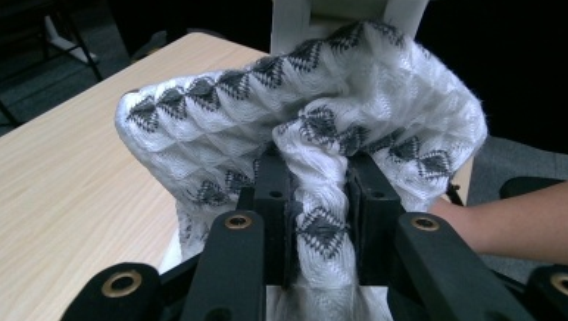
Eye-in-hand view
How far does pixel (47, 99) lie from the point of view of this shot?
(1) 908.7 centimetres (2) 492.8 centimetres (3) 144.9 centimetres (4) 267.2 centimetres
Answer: (3) 144.9 centimetres
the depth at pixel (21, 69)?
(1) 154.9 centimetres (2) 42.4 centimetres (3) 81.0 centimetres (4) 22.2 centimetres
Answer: (1) 154.9 centimetres
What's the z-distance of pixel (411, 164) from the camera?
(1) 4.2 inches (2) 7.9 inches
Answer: (1) 4.2 inches
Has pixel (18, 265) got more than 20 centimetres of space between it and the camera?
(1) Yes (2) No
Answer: (1) Yes
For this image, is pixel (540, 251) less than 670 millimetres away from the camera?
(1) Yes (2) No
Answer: (1) Yes
